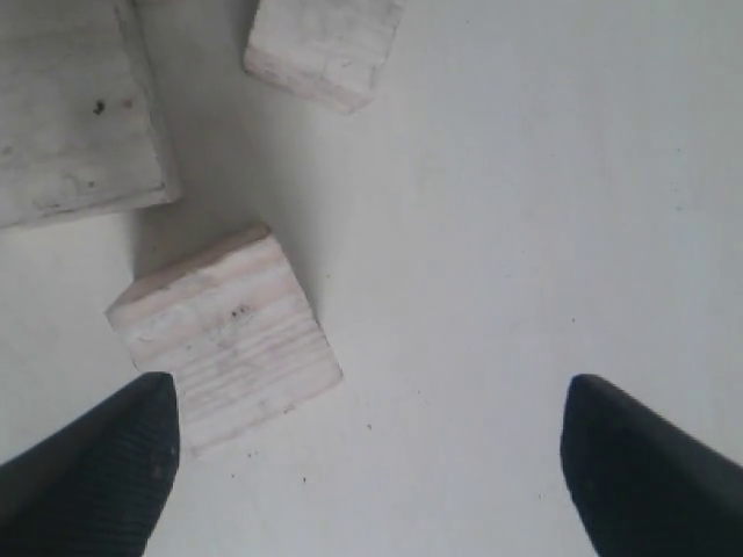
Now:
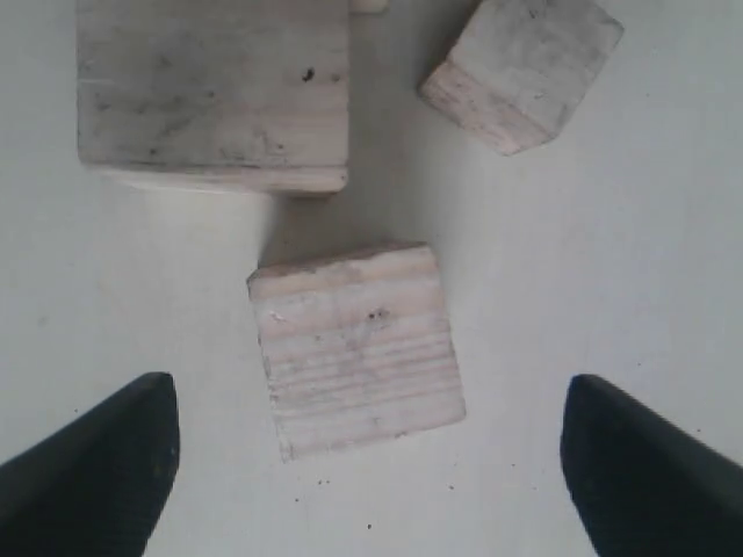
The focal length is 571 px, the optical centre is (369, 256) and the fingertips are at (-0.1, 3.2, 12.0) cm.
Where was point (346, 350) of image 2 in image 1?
[219, 350]
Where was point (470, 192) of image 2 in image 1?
[319, 156]
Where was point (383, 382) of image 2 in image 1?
[261, 368]
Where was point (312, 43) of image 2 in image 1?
[94, 74]
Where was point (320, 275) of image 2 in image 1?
[175, 290]
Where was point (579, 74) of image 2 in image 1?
[379, 33]
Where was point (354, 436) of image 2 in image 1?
[249, 421]
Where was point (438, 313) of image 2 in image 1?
[296, 295]
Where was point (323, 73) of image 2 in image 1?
[114, 102]
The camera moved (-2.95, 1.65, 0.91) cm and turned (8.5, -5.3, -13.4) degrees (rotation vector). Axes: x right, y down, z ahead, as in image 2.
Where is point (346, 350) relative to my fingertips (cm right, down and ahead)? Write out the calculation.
Match in image 1: (219, 350)
Lens distortion: small
Corrected for the turn = (219, 350) rotated by (-8.5, 5.3, 13.4) degrees = (242, 404)
Parallax in x = 242 - 346 = -104 px
Pixels from centre = 242 - 369 = -127 px
Depth = (focal length · move right - pixels from centre · move ahead) / parallax = (571 · (-2.95) - (-127) · 0.91) / (-104) = (-1684.45 - (-115.57)) / (-104) = -1568.88 / (-104) = 15.1 cm
Right of the camera = (x - centre x) · depth / focal length = (346 - 369) · 15.1 / 571 = -0.6 cm
Down from the camera = (y - centre y) · depth / focal length = (350 - 256) · 15.1 / 571 = 2.5 cm
From the fingertips = (right, down, depth) - fingertips = (-0.6, 2.5, 15.1) - (-0.1, 3.2, 12.0) = (-0.5, -0.7, 3.1) cm
Would closing now pinch that exact spot? no
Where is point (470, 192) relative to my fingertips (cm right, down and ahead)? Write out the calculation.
Match in image 1: (319, 156)
Lens distortion: small
Corrected for the turn = (319, 156) rotated by (-8.5, 5.3, 13.4) degrees = (386, 239)
Parallax in x = 386 - 470 = -84 px
Pixels from centre = 386 - 369 = 17 px
Depth = (focal length · move right - pixels from centre · move ahead) / parallax = (571 · (-2.95) - 17 · 0.91) / (-84) = (-1684.45 - 15.47) / (-84) = -1699.92 / (-84) = 20.2 cm
Right of the camera = (x - centre x) · depth / focal length = (470 - 369) · 20.2 / 571 = 3.6 cm
Down from the camera = (y - centre y) · depth / focal length = (192 - 256) · 20.2 / 571 = -2.3 cm
From the fingertips = (right, down, depth) - fingertips = (3.6, -2.3, 20.2) - (-0.1, 3.2, 12.0) = (3.7, -5.5, 8.2) cm
Would closing now pinch that exact spot? no
